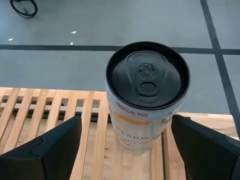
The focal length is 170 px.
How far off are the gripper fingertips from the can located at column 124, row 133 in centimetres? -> 3 centimetres
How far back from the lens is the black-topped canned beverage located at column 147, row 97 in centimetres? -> 10 centimetres
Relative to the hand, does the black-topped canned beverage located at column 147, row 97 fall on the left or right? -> right
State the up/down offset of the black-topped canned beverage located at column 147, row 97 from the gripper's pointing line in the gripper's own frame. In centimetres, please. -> 2 centimetres up
